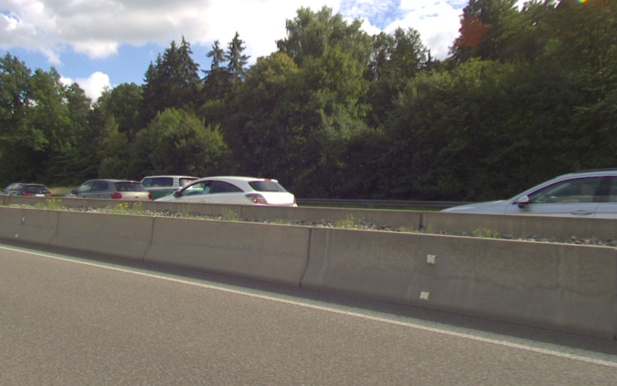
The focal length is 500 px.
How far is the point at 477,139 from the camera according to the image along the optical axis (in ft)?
108

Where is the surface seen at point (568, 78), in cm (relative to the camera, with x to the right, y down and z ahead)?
(1465, -637, 3035)

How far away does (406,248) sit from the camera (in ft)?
20.5

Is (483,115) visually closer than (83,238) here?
No

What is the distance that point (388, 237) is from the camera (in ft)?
21.0

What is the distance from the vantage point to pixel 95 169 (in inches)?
2981

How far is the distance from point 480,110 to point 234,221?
1099 inches

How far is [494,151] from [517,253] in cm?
3022

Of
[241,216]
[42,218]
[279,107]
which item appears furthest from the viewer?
[279,107]

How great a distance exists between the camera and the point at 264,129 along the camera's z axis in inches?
1703

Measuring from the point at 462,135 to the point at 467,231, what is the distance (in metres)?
33.5

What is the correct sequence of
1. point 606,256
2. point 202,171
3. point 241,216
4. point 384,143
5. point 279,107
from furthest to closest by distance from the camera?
point 202,171 → point 279,107 → point 384,143 → point 241,216 → point 606,256

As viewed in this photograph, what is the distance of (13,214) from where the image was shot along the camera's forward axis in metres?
12.3

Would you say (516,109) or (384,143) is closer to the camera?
(516,109)

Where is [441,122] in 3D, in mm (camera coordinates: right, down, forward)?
(8453, -4441, 33531)

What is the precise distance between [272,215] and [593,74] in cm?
2640

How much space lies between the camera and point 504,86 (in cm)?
3329

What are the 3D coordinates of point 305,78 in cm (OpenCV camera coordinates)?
(-29, -935, 4212)

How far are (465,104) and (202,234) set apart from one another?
27.9 metres

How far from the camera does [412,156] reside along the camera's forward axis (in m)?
35.9

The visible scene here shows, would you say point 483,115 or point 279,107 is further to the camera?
point 279,107

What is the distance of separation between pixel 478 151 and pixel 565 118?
5.93 meters

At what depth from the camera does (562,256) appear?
17.5 ft
